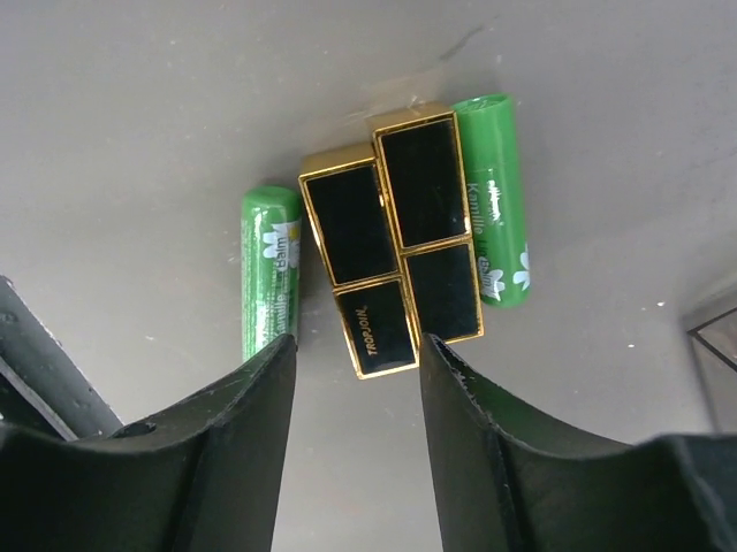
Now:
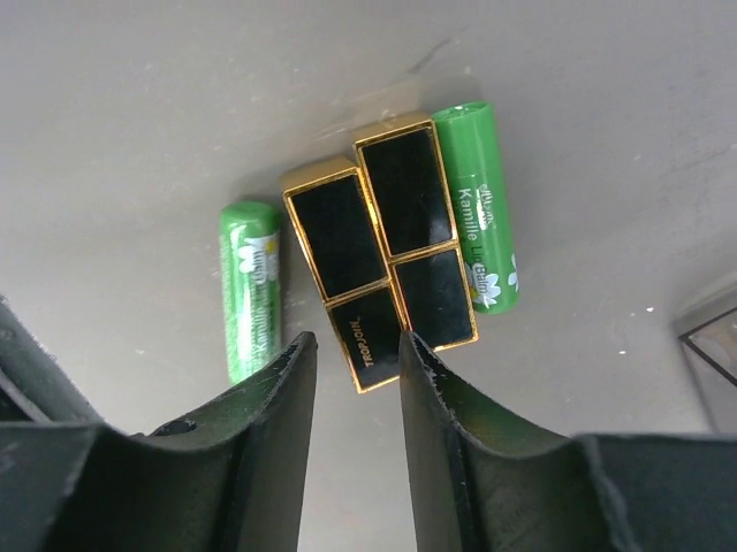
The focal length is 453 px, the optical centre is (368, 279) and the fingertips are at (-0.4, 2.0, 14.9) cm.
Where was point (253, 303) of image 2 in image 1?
[274, 290]
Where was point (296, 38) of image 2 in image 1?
[328, 20]
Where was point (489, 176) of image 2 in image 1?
[507, 170]
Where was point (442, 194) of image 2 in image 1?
[459, 188]
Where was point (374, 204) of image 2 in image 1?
[390, 194]
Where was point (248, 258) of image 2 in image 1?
[272, 243]
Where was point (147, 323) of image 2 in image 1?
[160, 309]
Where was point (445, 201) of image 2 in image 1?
[461, 195]
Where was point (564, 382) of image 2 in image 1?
[574, 374]
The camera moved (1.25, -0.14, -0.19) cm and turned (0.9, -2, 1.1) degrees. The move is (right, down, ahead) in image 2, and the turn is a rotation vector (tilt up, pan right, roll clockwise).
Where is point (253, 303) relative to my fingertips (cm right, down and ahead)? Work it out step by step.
Same point in image 1: (274, 290)
Lens distortion: small
Corrected for the turn = (274, 290) rotated by (-0.9, 2, -1.1) degrees = (291, 299)
Parallax in x = 291 - 253 = 38 px
Pixels from centre = 291 - 368 = -77 px
Depth = (focal length * move right - pixels from centre * move ahead) / parallax = (453 * 1.25 - (-77) * (-0.19)) / 38 = (566.25 - 14.63) / 38 = 551.62 / 38 = 14.5 cm
Right of the camera = (x - centre x) * depth / focal length = (253 - 368) * 14.5 / 453 = -3.7 cm
Down from the camera = (y - centre y) * depth / focal length = (303 - 279) * 14.5 / 453 = 0.8 cm
Offset = (right, down, depth) - fingertips = (-3.7, 0.8, 14.5) - (-0.4, 2.0, 14.9) = (-3.3, -1.2, -0.4) cm
Between the fingers? maybe
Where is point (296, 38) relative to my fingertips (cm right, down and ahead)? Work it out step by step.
Same point in image 1: (328, 20)
Lens distortion: small
Corrected for the turn = (328, 20) rotated by (-0.9, 2, -1.1) degrees = (339, 31)
Parallax in x = 339 - 296 = 43 px
Pixels from centre = 339 - 368 = -29 px
Depth = (focal length * move right - pixels from centre * move ahead) / parallax = (453 * 1.25 - (-29) * (-0.19)) / 43 = (566.25 - 5.51) / 43 = 560.74 / 43 = 13.0 cm
Right of the camera = (x - centre x) * depth / focal length = (296 - 368) * 13.0 / 453 = -2.1 cm
Down from the camera = (y - centre y) * depth / focal length = (38 - 279) * 13.0 / 453 = -6.9 cm
Offset = (right, down, depth) - fingertips = (-2.1, -6.9, 13.0) - (-0.4, 2.0, 14.9) = (-1.7, -8.9, -1.9) cm
Between the fingers? no
